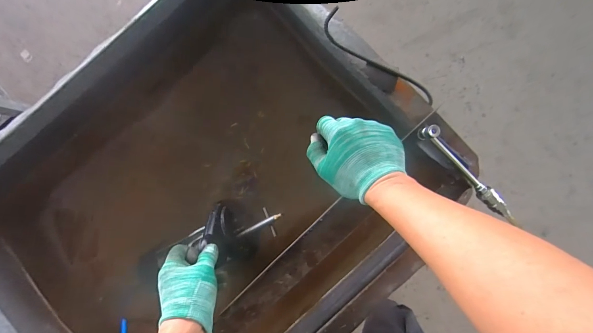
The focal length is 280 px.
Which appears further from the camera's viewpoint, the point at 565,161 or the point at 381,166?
the point at 565,161

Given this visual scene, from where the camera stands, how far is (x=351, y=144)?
0.343m

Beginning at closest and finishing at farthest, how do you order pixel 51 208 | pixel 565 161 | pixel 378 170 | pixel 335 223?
pixel 378 170
pixel 335 223
pixel 51 208
pixel 565 161

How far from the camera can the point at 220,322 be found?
0.417 meters

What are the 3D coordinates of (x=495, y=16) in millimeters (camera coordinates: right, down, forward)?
(796, -598, 1102)

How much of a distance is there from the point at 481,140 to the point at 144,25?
1.263m

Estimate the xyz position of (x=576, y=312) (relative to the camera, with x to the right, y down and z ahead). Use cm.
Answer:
(16.0, 8.4, 15.6)

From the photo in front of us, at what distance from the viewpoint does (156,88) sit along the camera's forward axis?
0.608 m

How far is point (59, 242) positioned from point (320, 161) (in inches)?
22.84

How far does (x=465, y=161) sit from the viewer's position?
0.391m

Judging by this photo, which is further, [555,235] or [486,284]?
[555,235]

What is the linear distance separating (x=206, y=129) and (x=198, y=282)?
1.173 ft

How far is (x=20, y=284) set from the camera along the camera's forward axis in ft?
1.737

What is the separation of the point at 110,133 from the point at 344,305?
57.1cm

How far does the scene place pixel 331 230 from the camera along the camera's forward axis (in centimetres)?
42.6

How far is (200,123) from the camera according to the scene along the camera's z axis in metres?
0.630

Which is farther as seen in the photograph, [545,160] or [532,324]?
[545,160]

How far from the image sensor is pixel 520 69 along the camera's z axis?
48.11 inches

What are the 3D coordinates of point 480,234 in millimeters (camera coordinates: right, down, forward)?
(150, 55, 223)

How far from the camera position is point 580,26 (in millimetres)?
1107

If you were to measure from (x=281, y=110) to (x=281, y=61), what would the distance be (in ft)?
0.349

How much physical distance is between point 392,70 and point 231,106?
0.353m

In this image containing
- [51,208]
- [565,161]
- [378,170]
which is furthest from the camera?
[565,161]
